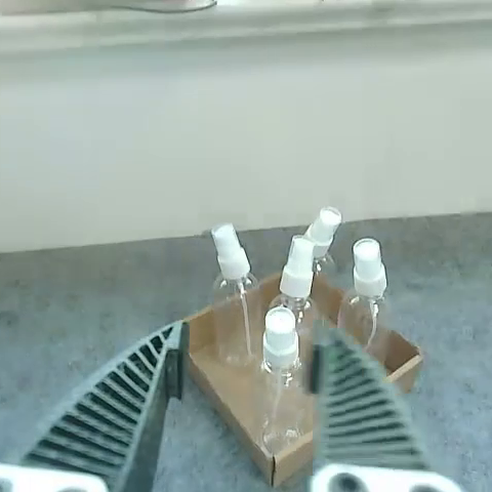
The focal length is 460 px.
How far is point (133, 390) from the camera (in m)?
0.09
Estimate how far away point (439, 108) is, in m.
0.51
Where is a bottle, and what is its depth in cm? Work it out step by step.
Pixel: (236, 292)
Edge pixels: (212, 297), (258, 292)
Size in the image = √((258 - 212)² + (297 - 292)²) = 46 px
Physical size ≈ 3.9 cm
Distance from the camera = focal length × physical size / size in the image = 460 × 3.9 / 46 = 39.0 cm
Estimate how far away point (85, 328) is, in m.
0.47
